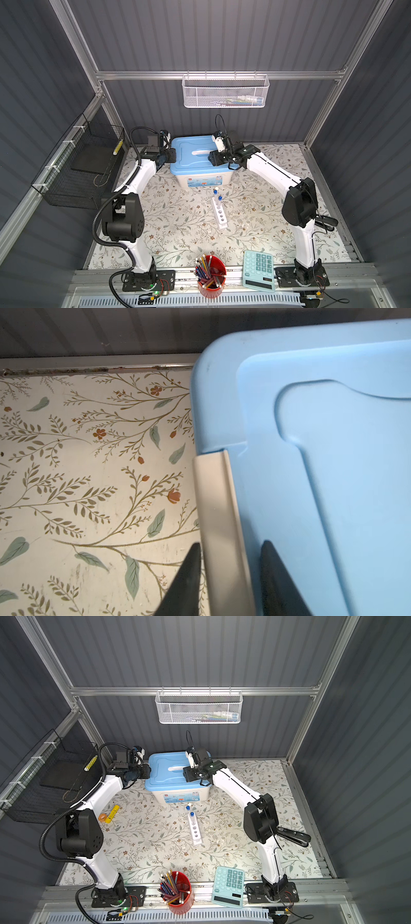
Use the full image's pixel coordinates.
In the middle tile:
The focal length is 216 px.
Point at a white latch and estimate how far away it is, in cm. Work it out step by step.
Location: (215, 492)
Endpoints: (201, 543), (242, 536)
Apparent size = √((242 - 201)² + (543 - 536)²) = 42 px
True size ≈ 1.8 cm
Depth = focal length · true size / apparent size = 216 · 1.8 / 42 = 9.3 cm
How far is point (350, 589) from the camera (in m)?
0.095
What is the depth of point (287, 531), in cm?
10.1
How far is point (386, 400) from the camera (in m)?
0.133
